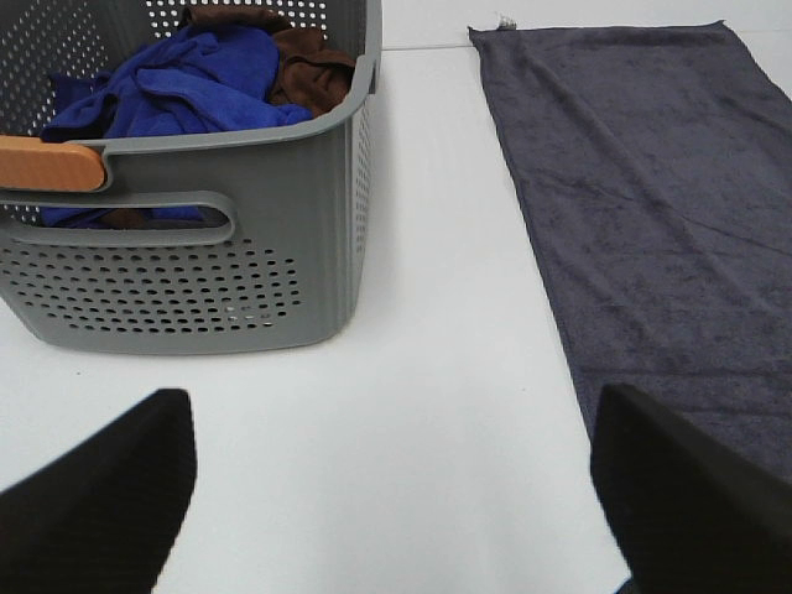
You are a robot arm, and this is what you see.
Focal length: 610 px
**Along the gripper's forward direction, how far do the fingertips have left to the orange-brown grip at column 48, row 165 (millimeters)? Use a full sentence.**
The along-axis distance from the fingertips to the orange-brown grip at column 48, row 165 works out to 175mm.

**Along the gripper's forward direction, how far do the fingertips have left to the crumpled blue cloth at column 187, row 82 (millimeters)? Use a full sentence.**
The along-axis distance from the fingertips to the crumpled blue cloth at column 187, row 82 works out to 399mm.

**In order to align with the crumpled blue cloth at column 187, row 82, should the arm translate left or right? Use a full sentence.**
The side of the gripper that the crumpled blue cloth at column 187, row 82 is on is the left.

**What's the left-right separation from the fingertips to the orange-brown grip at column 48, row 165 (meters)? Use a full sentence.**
The off-center distance of the orange-brown grip at column 48, row 165 from the gripper centerline is 0.152m left.

